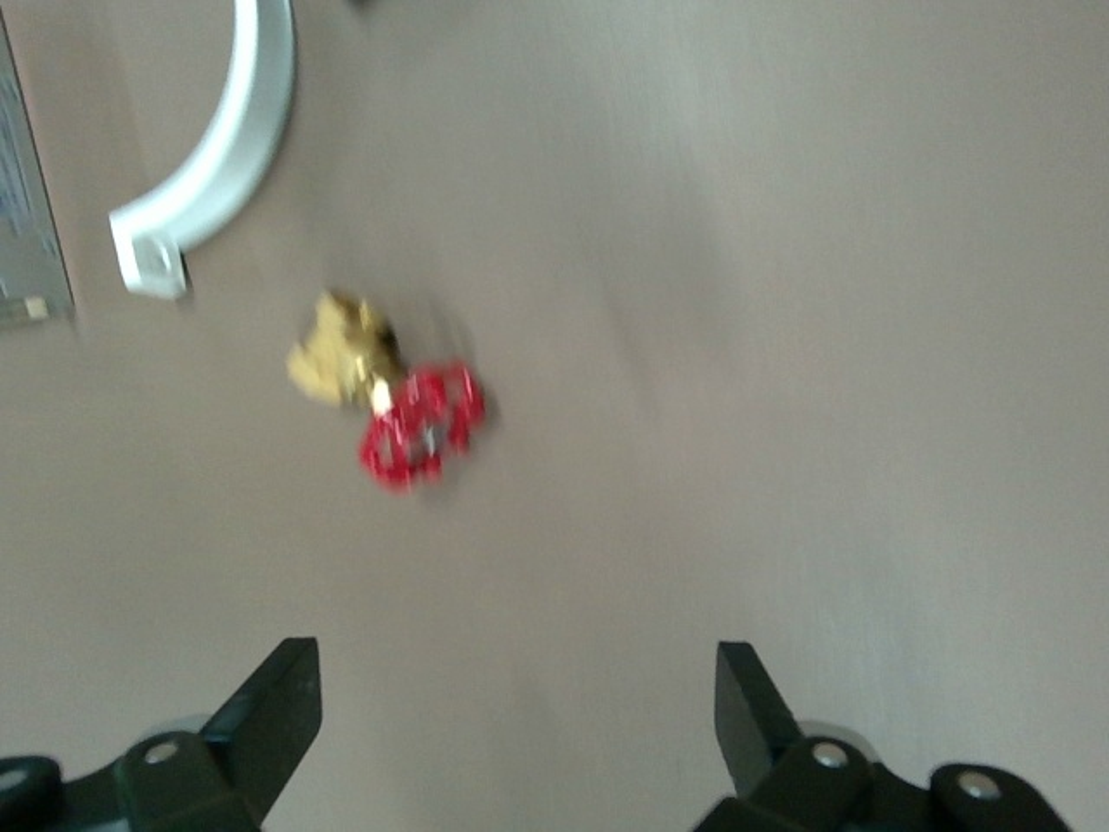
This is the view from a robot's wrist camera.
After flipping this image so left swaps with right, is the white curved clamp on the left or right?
right

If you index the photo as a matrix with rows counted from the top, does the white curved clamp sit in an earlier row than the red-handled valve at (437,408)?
yes

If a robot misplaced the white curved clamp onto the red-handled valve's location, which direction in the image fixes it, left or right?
left

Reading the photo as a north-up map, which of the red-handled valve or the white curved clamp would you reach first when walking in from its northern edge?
the white curved clamp

